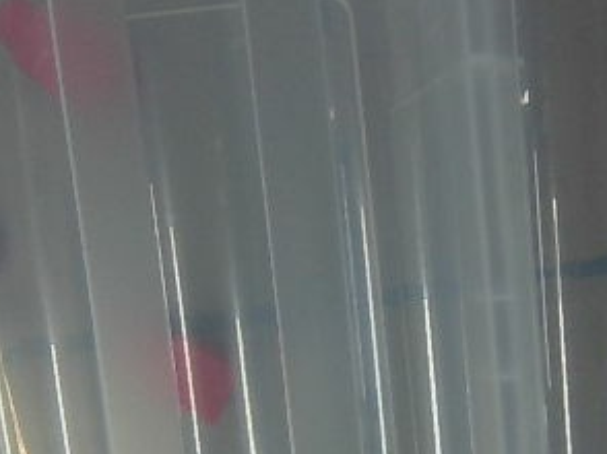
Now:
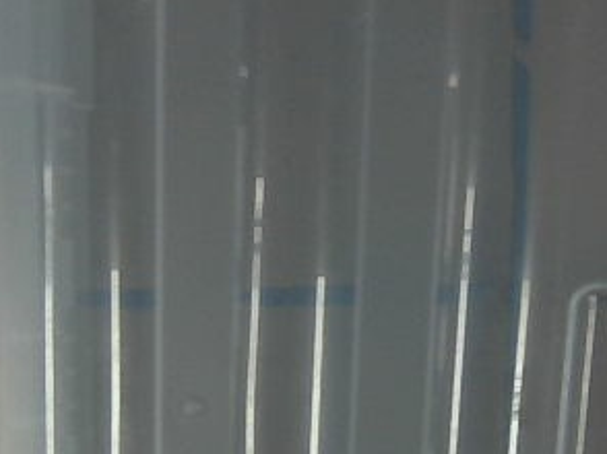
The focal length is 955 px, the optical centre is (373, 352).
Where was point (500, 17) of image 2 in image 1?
out of view
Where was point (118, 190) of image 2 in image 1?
[426, 184]
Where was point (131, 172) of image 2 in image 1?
[436, 165]
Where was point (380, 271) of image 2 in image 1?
out of view
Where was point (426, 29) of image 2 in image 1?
out of view
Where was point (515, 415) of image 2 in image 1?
out of view
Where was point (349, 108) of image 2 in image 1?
out of view
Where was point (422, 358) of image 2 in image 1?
out of view
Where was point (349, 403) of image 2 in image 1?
out of view
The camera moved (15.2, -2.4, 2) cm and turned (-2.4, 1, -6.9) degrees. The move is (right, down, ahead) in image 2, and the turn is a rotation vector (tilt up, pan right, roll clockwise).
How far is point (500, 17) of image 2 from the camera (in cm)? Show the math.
Match in image 1: out of view, so can't triangulate
Estimated depth ≈ 44.9 cm
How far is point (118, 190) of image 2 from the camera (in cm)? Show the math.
Match in image 1: (426, 184)
Lens distortion: small
Corrected for the turn = (426, 184) rotated by (2.4, -1, 6.9) degrees = (432, 149)
Shift in x = 432 - 118 = 314 px
Pixels from centre = 432 - 373 = 59 px
Depth = (focal length * move right - pixels from centre * move ahead) / shift = (955 * 15.2 - 59 * 2) / 314 = (14516 - 118) / 314 = 14398 / 314 = 45.9 cm
